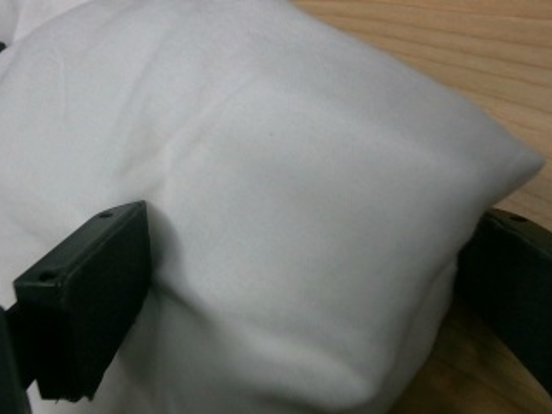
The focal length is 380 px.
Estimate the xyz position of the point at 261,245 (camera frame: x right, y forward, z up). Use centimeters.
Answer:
(-0.3, 8.5, -0.9)

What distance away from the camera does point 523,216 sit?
0.089 m

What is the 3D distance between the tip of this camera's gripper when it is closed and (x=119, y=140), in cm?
6.0

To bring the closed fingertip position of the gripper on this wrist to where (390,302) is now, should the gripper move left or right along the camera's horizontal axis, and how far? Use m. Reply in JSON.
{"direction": "right", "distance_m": 0.019}

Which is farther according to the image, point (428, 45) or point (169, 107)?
point (428, 45)

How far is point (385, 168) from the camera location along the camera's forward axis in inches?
3.13

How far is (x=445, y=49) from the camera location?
0.439 ft

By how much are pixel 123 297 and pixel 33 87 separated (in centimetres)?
10.5

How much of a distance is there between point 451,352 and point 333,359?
4.7cm

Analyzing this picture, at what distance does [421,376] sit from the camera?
107 millimetres

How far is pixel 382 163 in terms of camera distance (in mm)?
80

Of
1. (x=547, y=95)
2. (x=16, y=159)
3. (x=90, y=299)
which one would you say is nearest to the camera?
(x=90, y=299)

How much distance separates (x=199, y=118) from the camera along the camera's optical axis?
10.0cm

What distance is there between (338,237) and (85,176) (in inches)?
3.39

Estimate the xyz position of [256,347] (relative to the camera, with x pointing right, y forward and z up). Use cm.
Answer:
(-0.4, 8.1, -3.0)

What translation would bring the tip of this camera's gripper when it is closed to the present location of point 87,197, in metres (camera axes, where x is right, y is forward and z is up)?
(-0.065, 0.003, 0.009)

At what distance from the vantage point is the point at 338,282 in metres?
0.079

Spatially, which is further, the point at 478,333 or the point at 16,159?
the point at 16,159

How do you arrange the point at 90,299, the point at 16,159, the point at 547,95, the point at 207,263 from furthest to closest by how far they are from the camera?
the point at 16,159 > the point at 547,95 > the point at 207,263 > the point at 90,299

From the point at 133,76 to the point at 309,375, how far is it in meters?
0.104

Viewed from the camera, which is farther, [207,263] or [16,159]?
[16,159]

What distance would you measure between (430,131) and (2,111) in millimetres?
154

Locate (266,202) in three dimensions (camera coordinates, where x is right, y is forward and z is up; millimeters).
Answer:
(-2, 86, 1)

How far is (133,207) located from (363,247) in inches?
2.21

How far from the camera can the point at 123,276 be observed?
0.272ft

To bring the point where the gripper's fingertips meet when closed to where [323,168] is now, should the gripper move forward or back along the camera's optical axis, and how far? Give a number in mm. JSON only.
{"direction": "back", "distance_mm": 30}

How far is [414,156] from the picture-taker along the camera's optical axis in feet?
0.259
